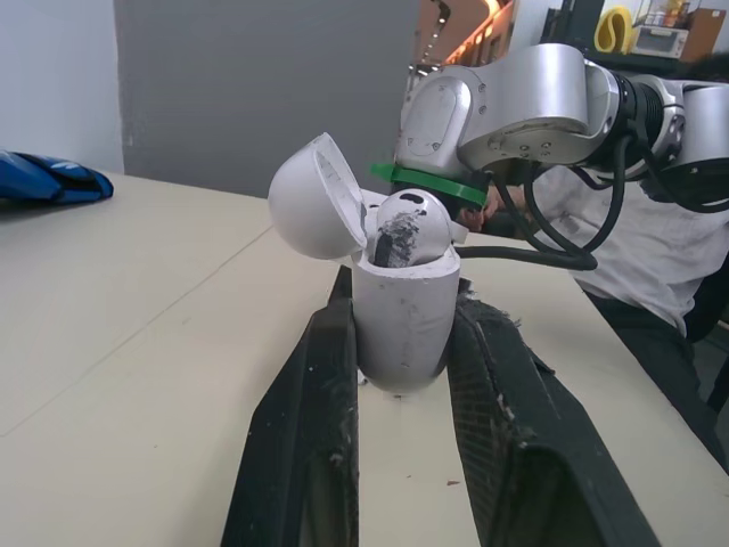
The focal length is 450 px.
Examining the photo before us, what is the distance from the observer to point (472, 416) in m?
0.072

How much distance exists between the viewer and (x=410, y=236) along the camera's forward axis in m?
0.080

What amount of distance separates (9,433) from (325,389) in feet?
0.783

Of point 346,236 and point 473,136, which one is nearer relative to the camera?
point 346,236

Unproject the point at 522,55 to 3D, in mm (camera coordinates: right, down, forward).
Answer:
(85, -121, 245)

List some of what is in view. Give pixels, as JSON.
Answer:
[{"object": "person", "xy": [665, 262]}]

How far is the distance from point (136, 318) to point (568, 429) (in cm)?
33.5

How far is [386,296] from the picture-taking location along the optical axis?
3.04 inches

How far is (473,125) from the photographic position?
0.833 ft

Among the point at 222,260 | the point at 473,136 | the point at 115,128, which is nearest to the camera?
the point at 473,136

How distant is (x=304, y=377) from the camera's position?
0.225ft

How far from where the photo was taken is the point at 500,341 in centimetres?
7.3

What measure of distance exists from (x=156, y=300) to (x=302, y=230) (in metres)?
0.319

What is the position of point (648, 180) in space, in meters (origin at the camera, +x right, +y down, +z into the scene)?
(0.183, -0.061, 0.290)

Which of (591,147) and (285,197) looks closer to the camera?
(285,197)

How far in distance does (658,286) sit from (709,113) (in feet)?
2.828

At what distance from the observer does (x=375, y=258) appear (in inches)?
3.18

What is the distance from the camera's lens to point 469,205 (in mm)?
278
